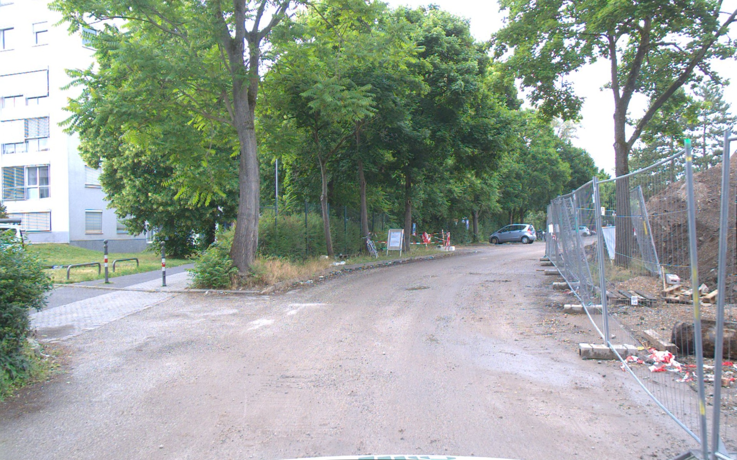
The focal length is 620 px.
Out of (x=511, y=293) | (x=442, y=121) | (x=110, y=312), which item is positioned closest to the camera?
(x=110, y=312)

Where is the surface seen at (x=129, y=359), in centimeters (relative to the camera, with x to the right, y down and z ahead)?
(-286, 148, 724)

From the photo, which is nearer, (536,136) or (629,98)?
(629,98)

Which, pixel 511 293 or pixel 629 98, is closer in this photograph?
pixel 511 293

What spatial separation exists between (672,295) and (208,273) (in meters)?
9.66

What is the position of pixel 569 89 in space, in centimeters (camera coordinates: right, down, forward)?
(580, -390, 1846)

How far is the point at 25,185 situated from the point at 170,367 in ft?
138

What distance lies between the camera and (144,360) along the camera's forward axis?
711cm

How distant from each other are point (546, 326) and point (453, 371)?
324 centimetres

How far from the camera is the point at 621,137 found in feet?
49.3

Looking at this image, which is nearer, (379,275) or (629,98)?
(629,98)

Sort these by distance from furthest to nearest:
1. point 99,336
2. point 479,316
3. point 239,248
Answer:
1. point 239,248
2. point 479,316
3. point 99,336

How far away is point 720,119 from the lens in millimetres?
66626

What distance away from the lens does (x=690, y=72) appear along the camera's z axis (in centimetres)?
1390

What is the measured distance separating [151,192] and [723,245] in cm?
2317

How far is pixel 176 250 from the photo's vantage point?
31.3 metres

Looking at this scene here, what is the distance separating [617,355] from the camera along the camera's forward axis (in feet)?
22.6

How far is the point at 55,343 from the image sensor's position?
8318mm

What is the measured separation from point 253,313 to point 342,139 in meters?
15.1

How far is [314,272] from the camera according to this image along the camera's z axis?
1717cm

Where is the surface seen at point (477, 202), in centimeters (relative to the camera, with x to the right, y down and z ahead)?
(853, -187, 5119)

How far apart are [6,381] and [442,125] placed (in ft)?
70.1

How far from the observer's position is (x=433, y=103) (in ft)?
84.3
